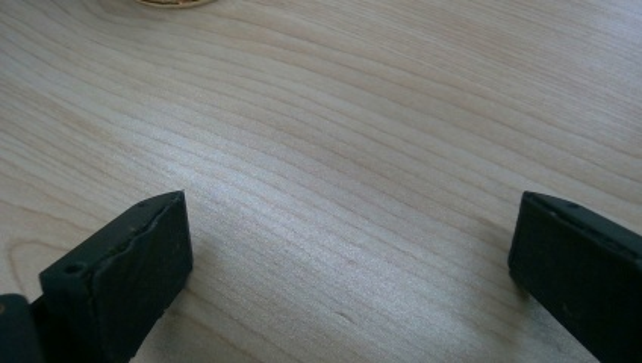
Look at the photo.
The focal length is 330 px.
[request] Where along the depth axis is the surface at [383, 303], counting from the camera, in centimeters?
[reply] 9.1 cm.
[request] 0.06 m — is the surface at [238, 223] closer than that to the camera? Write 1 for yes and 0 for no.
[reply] 0
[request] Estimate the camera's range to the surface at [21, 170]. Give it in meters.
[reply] 0.111 m.
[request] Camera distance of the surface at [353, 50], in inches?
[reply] 5.3 in.
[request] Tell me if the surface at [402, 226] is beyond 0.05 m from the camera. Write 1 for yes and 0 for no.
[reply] 1
